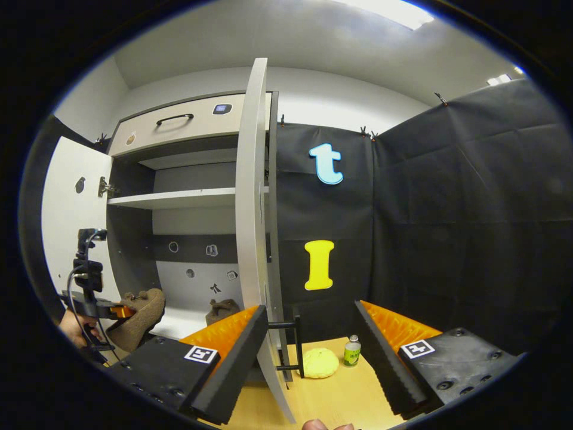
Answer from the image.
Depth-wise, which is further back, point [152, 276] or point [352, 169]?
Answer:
Point [352, 169].
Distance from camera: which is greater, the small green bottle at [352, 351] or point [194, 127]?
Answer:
The small green bottle at [352, 351].
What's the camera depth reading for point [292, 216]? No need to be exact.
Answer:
Around 104 cm.
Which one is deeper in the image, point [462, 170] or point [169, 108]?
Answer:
Point [462, 170].
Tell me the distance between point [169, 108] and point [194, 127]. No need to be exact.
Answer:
Around 15 cm.
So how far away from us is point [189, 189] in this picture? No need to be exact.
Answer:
Around 66 cm.
